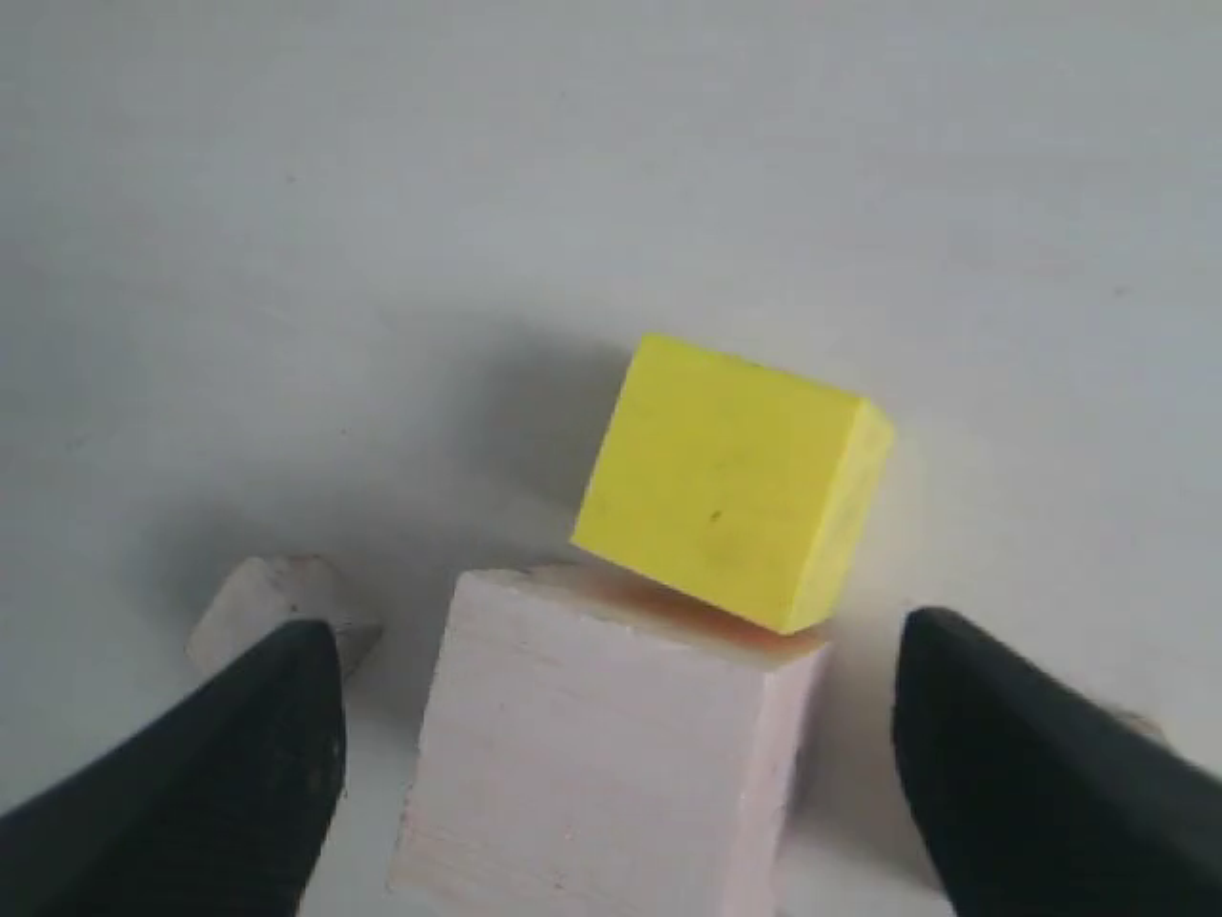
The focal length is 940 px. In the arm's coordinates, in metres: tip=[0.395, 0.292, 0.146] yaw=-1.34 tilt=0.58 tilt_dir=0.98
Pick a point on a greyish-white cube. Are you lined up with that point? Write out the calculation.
Greyish-white cube: pixel (613, 730)
Where the gripper would land: (792, 598)
Error right in the image ≈ -0.035 m
Error up in the image ≈ -0.029 m
Image right, in the arm's axes = (cos(yaw), sin(yaw)) = (cos(-1.34), sin(-1.34)) = (0.229, -0.973)
Image up, in the arm's axes = (-sin(yaw), cos(yaw)) = (0.973, 0.229)
Move = error right · image right + error up · image up = -0.035 · (0.229, -0.973) + (-0.029) · (0.973, 0.229) = (-0.036, 0.027) m
Goal = tip + move = (0.395, 0.292) + (-0.036, 0.027) = (0.359, 0.319) m
Length of the move = √((-0.036)² + 0.027²) = 0.045 m
Lined up (within 0.02 m)? 0.045 ≥ 0.02, so no
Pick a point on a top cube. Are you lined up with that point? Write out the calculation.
Top cube: pixel (736, 469)
Where the gripper would land: (792, 598)
Error right in the image ≈ -0.014 m
Error up in the image ≈ 0.030 m
Image right, in the arm's axes = (cos(yaw), sin(yaw)) = (cos(-1.34), sin(-1.34)) = (0.229, -0.973)
Image up, in the arm's axes = (-sin(yaw), cos(yaw)) = (0.973, 0.229)
Move = error right · image right + error up · image up = -0.014 · (0.229, -0.973) + 0.030 · (0.973, 0.229) = (0.026, 0.020) m
Goal = tip + move = (0.395, 0.292) + (0.026, 0.020) = (0.421, 0.312) m
Length of the move = √(0.026² + 0.020²) = 0.033 m
Lined up (within 0.02 m)? 0.033 ≥ 0.02, so no
